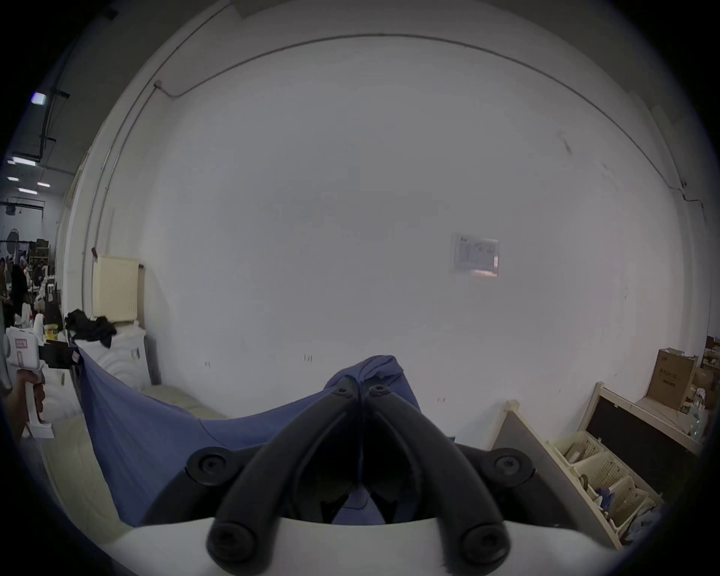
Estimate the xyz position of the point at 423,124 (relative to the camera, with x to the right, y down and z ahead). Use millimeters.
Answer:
(312, -800, 812)

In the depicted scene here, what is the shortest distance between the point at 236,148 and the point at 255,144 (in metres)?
0.153

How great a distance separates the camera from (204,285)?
3.178 ft

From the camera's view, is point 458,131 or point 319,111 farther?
point 319,111

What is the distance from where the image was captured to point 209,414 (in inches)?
33.99

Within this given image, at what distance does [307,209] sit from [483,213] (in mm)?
782

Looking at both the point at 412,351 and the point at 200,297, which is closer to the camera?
the point at 412,351

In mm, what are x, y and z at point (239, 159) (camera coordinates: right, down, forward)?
(-685, -734, 939)

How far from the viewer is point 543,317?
0.756 m

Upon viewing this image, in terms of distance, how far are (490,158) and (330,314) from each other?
1052 mm

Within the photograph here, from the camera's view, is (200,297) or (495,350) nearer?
(495,350)

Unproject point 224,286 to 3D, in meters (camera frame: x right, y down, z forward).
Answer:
(-0.691, -0.011, 0.949)

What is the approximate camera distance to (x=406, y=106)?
818 millimetres

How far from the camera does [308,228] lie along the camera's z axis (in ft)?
2.919

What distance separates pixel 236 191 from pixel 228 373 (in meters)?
0.980

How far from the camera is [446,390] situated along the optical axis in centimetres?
81.9

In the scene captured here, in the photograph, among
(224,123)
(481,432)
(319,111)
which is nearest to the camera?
(481,432)

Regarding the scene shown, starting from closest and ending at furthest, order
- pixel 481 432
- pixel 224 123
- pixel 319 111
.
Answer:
pixel 481 432
pixel 319 111
pixel 224 123

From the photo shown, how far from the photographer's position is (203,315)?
3.186 feet

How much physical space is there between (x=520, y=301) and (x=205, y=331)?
1598 millimetres

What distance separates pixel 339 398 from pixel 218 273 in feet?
3.747

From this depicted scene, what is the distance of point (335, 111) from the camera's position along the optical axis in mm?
864

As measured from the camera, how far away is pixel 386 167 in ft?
2.764
